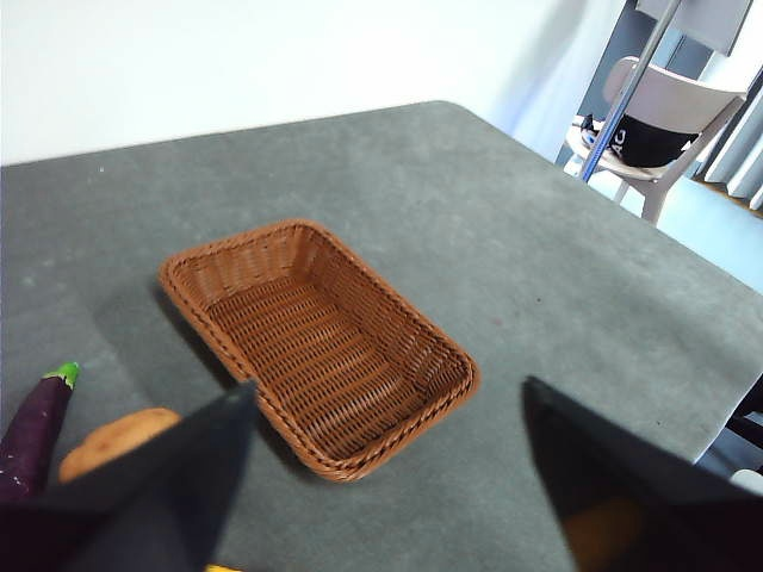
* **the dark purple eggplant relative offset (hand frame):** Left 267 mm; down 171 mm; forward 227 mm
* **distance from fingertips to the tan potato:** 338 mm
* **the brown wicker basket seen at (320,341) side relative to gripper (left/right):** Left
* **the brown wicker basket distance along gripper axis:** 401 mm
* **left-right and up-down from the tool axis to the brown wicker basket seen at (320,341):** Left 75 mm; down 183 mm
